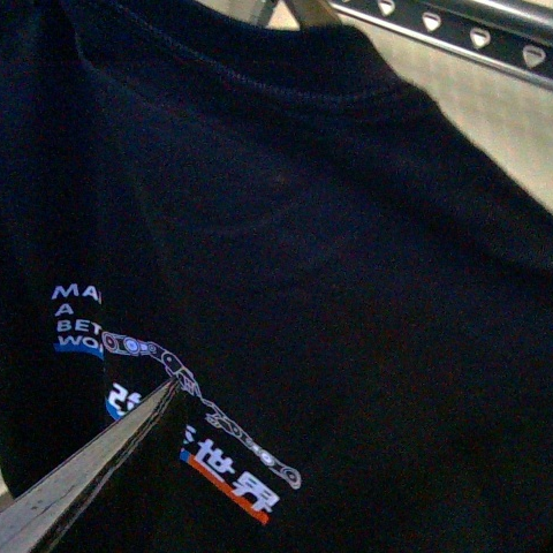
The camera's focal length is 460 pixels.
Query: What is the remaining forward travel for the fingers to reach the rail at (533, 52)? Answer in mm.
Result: 353 millimeters
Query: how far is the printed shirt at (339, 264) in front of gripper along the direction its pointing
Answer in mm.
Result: 74 millimeters
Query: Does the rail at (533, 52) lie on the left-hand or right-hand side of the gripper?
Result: right
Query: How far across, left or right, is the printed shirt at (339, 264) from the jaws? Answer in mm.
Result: left by 4 millimeters
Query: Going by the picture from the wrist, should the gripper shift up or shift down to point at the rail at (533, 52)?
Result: up
